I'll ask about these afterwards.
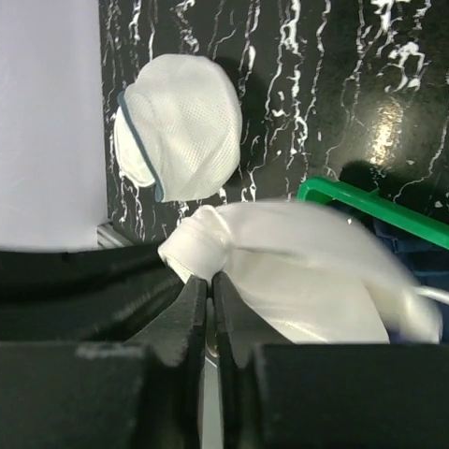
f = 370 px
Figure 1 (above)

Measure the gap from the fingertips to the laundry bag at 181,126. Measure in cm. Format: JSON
{"answer_cm": 32.9}
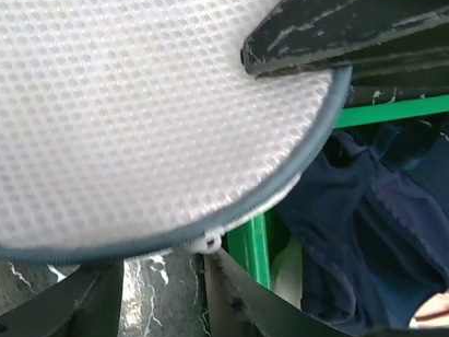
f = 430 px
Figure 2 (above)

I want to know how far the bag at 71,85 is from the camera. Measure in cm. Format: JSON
{"answer_cm": 12.4}
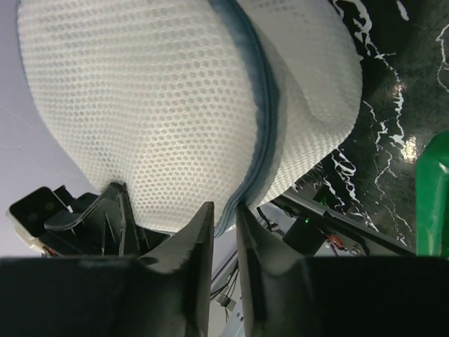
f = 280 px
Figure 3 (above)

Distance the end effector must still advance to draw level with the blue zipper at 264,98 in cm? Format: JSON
{"answer_cm": 2.1}
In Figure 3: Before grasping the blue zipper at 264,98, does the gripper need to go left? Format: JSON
{"answer": false}
